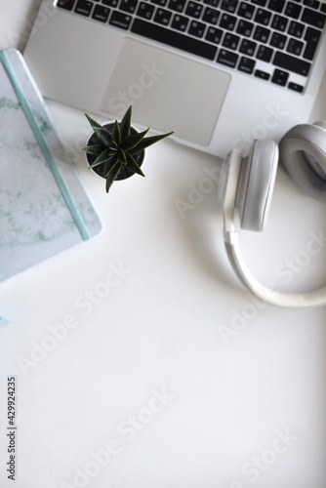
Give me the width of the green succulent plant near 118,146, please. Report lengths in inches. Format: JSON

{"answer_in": 3}

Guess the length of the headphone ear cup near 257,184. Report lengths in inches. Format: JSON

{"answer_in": 3}

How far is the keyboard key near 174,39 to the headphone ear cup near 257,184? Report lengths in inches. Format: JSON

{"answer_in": 7}

